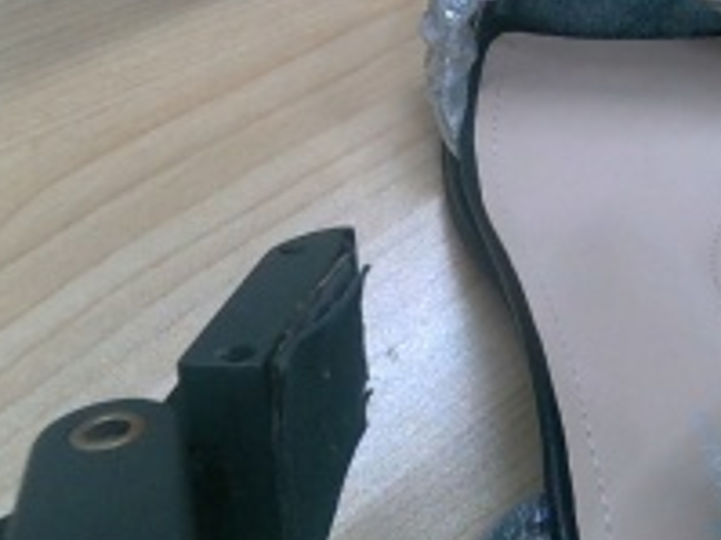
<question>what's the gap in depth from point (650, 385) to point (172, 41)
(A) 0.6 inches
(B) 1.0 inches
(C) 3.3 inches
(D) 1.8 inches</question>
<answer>(C) 3.3 inches</answer>
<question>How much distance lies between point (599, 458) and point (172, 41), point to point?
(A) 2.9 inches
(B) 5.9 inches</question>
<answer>(B) 5.9 inches</answer>
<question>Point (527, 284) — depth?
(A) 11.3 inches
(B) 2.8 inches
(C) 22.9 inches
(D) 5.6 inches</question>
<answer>(D) 5.6 inches</answer>
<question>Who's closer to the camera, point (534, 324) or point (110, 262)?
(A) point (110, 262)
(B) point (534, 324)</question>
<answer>(B) point (534, 324)</answer>
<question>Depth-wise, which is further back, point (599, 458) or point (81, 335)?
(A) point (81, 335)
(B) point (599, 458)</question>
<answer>(A) point (81, 335)</answer>
